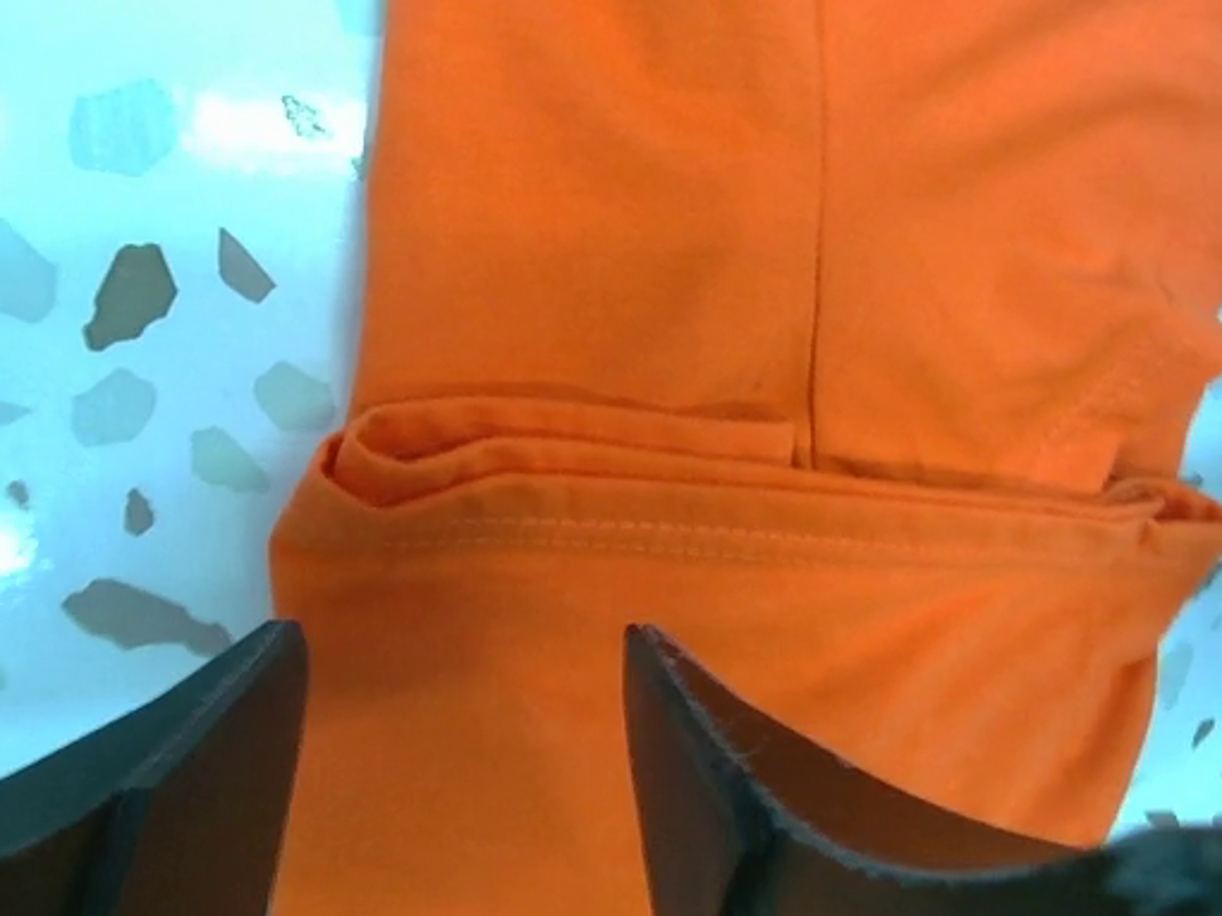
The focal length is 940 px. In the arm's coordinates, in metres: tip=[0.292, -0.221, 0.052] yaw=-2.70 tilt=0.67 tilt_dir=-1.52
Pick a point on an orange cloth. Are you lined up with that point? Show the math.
Orange cloth: pixel (814, 240)
Where the gripper would land if lowered straight down: (416, 576)
Gap right in the image ≈ 0.085 m
Gap up in the image ≈ 0.065 m
Image right, in the arm's axes = (cos(yaw), sin(yaw)) = (cos(-2.70), sin(-2.70)) = (-0.904, -0.427)
Image up, in the arm's axes = (-sin(yaw), cos(yaw)) = (0.427, -0.904)
Move = gap right × image right + gap up × image up = 0.085 × (-0.904, -0.427) + 0.065 × (0.427, -0.904) = (-0.049, -0.095) m
Target = tip + move = (0.292, -0.221) + (-0.049, -0.095) = (0.243, -0.316) m
Length of the move = √((-0.049)² + (-0.095)²) = 0.107 m
Lined up (within 0.02 m)? 0.107 ≥ 0.02, so no
